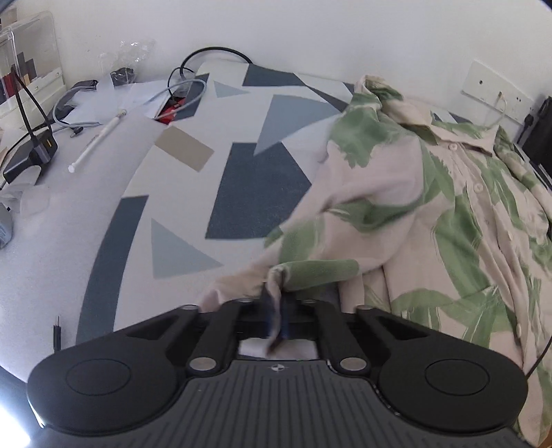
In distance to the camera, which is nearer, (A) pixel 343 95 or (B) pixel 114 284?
(B) pixel 114 284

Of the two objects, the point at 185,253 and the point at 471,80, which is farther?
the point at 471,80

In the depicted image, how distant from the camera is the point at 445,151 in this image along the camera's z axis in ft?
0.952

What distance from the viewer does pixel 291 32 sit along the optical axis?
358mm

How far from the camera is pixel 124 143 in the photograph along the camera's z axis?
0.782 feet

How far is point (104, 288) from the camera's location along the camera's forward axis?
14.7cm

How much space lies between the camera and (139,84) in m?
0.346

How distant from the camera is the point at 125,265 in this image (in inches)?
6.40

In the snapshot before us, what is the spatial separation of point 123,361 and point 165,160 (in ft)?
0.748

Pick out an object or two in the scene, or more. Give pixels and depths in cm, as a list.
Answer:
- patterned table [193,193]: 22.5 cm
- leaf-print shirt [431,214]: 22.1 cm

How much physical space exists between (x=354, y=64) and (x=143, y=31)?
1.333 ft

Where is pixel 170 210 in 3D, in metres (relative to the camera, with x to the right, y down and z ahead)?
(-0.090, -0.016, 0.206)

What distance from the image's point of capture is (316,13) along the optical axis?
32.7 centimetres

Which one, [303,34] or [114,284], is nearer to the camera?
[114,284]

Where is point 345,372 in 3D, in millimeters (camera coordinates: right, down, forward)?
(18, 37, 57)

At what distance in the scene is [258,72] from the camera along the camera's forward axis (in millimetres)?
395

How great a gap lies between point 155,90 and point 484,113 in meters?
0.732

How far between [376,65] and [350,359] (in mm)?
519
